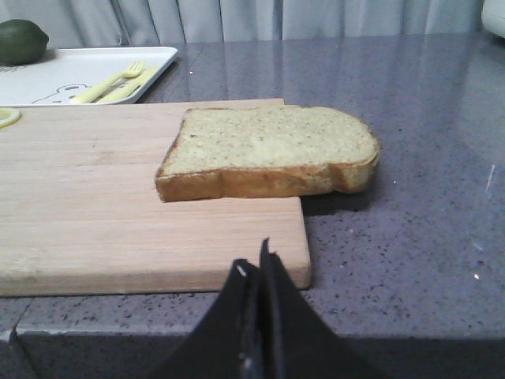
Input: Looking at this frame, how far are the fingertips from the bread seen at column 268, row 150?
Output: 15.0 cm in a straight line.
